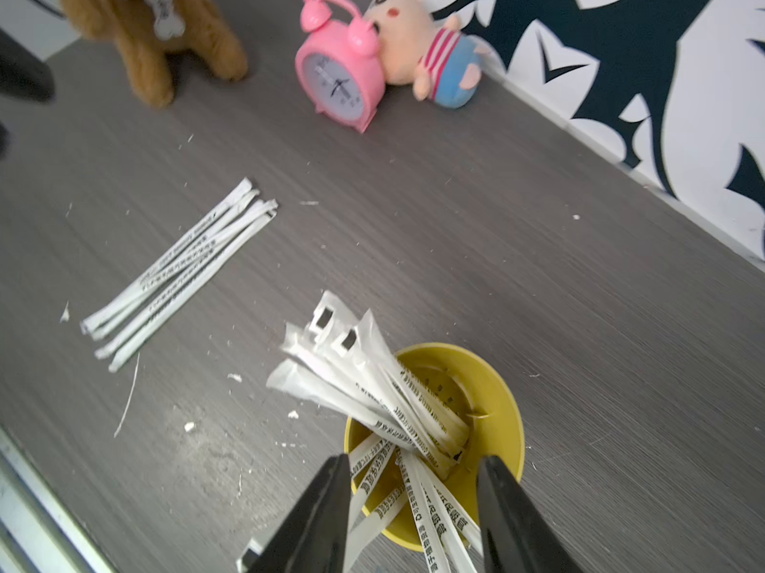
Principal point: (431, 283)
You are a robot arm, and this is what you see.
Input: Identify the yellow cup and give its position relative to the camera as x, y, z in m, using the axes x right, y down, z forward.
Output: (0.059, 0.099, 0.239)
Input: x, y, z in m of the pig plush relative to the camera (x right, y down, z forward)?
Output: (0.012, -0.268, 0.408)
Input: Tell me where the pink alarm clock is, measured from the fingertips: x, y, z in m, camera axes x right, y down, z forward.
Output: (-0.094, -0.289, 0.281)
